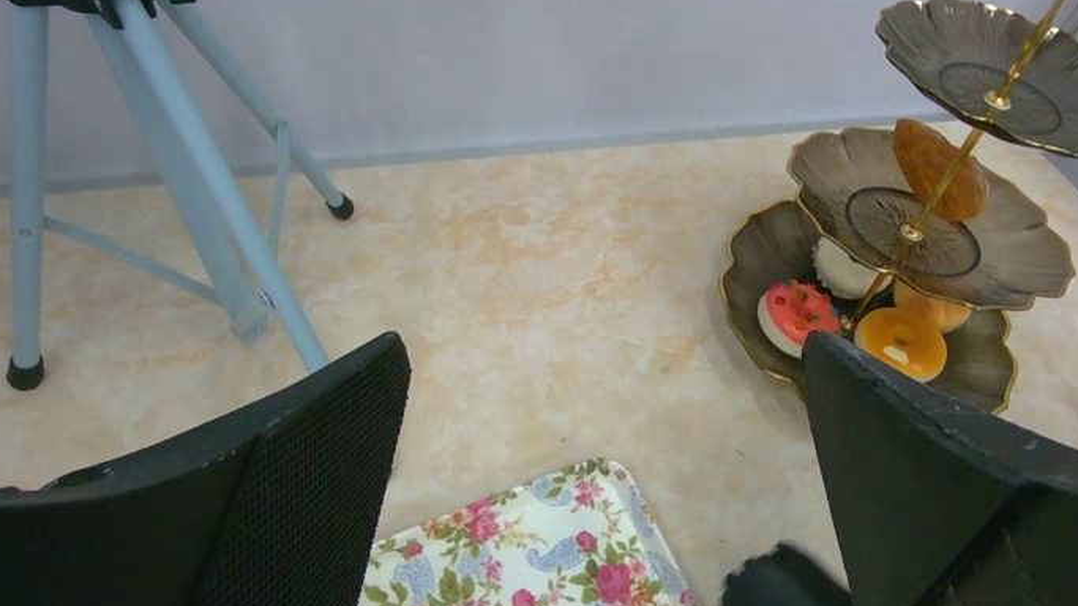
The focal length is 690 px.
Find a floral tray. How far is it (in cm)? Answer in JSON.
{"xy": [545, 564], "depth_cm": 42.8}
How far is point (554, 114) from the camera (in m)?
0.69
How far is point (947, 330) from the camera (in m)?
0.56
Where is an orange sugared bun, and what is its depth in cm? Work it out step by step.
Pixel: (897, 335)
Edge pixels: (866, 317), (944, 361)
Span in pixels = √((944 - 866)² + (361 - 317)²) = 90 px
Actual span ≈ 6.7 cm
Depth = focal length × actual span / span in pixels = 690 × 6.7 / 90 = 51.4 cm
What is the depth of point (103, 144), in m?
0.58
